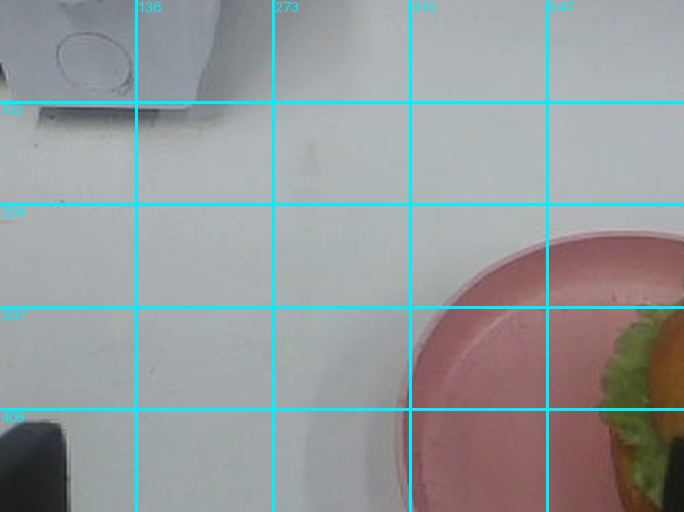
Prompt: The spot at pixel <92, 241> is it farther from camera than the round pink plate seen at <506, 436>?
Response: yes

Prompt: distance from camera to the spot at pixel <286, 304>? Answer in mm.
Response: 447

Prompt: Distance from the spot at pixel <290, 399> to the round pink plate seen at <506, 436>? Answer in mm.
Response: 88

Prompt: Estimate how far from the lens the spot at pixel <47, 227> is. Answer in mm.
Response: 478

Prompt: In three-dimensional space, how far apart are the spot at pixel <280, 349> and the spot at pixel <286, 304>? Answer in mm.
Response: 24

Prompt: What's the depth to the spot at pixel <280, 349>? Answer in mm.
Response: 431

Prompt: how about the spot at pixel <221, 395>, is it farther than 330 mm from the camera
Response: yes

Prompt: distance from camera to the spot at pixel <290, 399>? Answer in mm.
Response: 414

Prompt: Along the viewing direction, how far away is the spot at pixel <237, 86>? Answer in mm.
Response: 546

